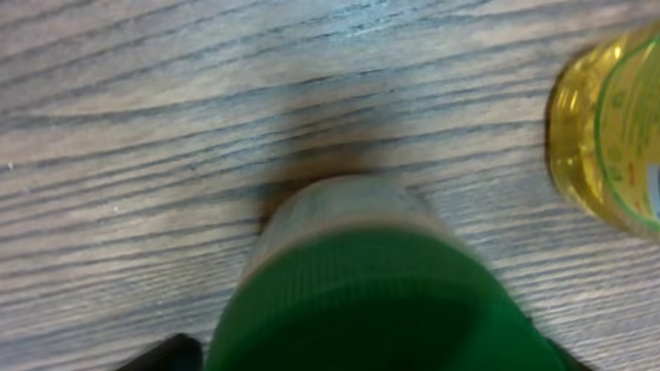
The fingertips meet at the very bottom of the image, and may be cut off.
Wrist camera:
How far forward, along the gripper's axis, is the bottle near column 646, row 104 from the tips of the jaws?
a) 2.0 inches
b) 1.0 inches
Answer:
b)
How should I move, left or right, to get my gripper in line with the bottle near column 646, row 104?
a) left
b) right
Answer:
b)
